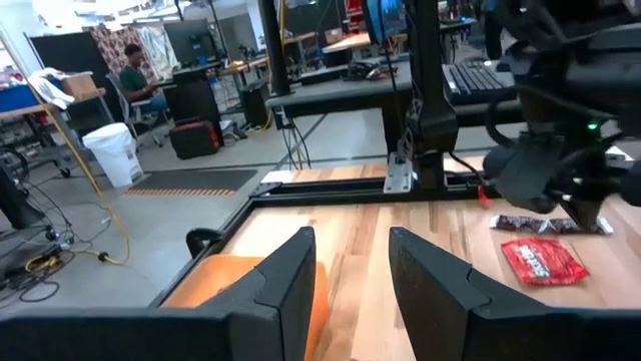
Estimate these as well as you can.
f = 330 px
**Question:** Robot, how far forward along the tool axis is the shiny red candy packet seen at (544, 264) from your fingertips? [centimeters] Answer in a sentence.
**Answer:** Depth-wise, along the approach, the shiny red candy packet seen at (544, 264) lies in front of the fingers by 25.2 cm.

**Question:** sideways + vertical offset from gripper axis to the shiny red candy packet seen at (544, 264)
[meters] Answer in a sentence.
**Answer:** Move the gripper 0.269 m to the right and 0.179 m down.

